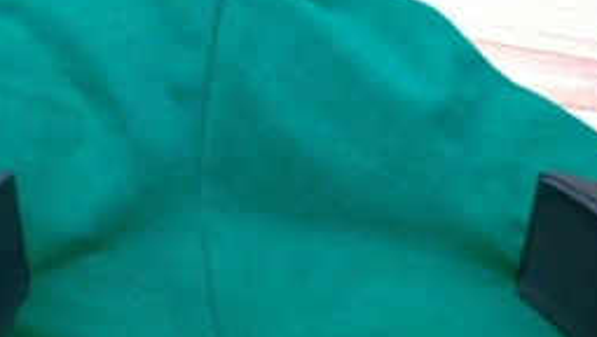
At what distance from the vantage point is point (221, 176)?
9.9cm

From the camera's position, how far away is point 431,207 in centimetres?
10.2

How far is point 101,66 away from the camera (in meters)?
0.10

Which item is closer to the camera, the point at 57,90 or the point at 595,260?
the point at 595,260

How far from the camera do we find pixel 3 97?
0.10 metres

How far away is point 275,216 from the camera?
99mm

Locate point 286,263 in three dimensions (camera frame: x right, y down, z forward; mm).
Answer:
(-2, 18, 97)

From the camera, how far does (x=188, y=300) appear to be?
0.09 m

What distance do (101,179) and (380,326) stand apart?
5.8 cm

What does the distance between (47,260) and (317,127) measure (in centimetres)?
5.7

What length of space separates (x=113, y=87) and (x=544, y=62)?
0.10 meters

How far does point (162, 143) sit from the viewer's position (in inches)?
3.86

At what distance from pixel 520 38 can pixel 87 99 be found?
10.3cm

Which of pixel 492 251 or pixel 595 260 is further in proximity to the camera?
pixel 492 251

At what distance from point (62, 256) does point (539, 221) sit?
0.264ft

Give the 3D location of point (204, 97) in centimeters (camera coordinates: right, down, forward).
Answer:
(-1.9, -1.4, 10.1)

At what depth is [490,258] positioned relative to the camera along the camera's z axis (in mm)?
98

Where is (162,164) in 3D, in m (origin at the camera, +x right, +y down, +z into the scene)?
(-0.027, -0.001, 0.097)

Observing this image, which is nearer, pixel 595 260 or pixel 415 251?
pixel 595 260

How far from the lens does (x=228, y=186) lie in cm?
9.9

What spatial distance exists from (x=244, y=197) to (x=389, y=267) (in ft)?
0.10
